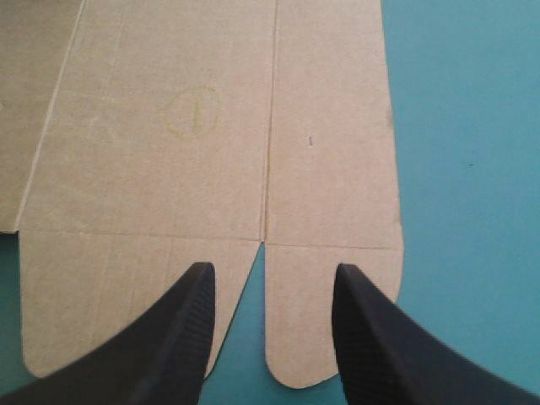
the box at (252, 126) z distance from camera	0.347 metres
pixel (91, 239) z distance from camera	0.311 metres
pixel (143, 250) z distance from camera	0.306 metres
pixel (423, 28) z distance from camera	0.382 metres
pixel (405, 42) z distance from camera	0.376 metres
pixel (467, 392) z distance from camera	0.063 metres
